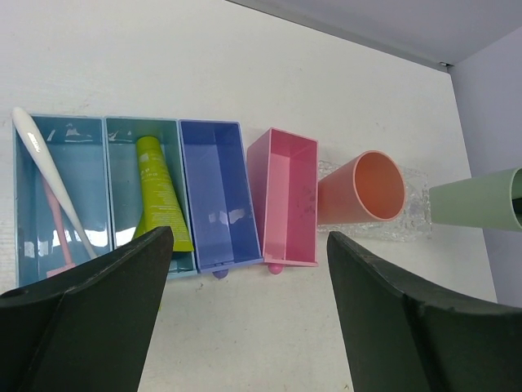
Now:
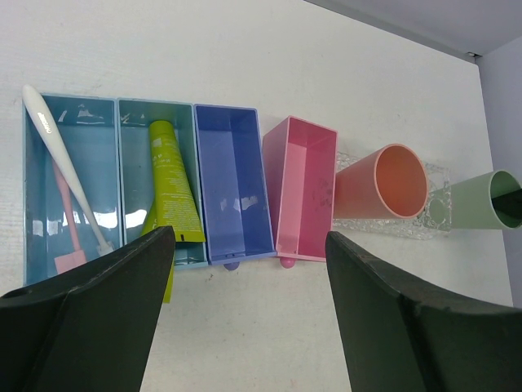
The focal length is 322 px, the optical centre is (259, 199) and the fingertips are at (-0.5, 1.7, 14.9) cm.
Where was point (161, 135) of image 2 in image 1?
[147, 151]
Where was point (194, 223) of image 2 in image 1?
[182, 234]
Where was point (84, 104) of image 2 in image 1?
[72, 123]
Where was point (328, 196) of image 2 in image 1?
[311, 203]
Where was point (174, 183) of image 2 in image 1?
[161, 195]
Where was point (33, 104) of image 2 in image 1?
[22, 124]
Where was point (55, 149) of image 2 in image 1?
[44, 167]
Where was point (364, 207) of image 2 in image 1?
[346, 213]
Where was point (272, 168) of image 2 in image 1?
[256, 178]
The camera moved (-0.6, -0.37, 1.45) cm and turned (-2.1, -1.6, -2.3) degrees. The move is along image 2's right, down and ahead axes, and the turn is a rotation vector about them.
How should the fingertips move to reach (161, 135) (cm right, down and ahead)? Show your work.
Same point in image 1: (147, 151)
Lens distortion: small
Without the rotation = (147, 151) rotated by (2.1, 1.6, 2.3) degrees = (159, 135)
Shift in x = 159 - 161 = -2 px, too small to triangulate
Depth by eye ≈ 34.3 cm
Right of the camera = (x - centre x) · depth / focal length = (161 - 259) · 34.3 / 322 = -10.4 cm
Down from the camera = (y - centre y) · depth / focal length = (135 - 199) · 34.3 / 322 = -6.8 cm
Offset = (right, down, depth) - fingertips = (-10.4, -6.8, 34.3) - (-0.5, 1.7, 14.9) = (-9.9, -8.5, 19.4) cm
Would the fingertips close on that exact spot? no
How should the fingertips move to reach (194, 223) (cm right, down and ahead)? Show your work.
Same point in image 1: (182, 234)
Lens distortion: small
Without the rotation = (182, 234) rotated by (2.1, 1.6, 2.3) degrees = (191, 219)
Shift in y = 219 - 223 = -4 px, too small to triangulate
Depth by eye ≈ 30.8 cm
Right of the camera = (x - centre x) · depth / focal length = (194 - 259) · 30.8 / 322 = -6.2 cm
Down from the camera = (y - centre y) · depth / focal length = (223 - 199) · 30.8 / 322 = 2.3 cm
Offset = (right, down, depth) - fingertips = (-6.2, 2.3, 30.8) - (-0.5, 1.7, 14.9) = (-5.7, 0.6, 15.9) cm
Would the fingertips close on that exact spot? no
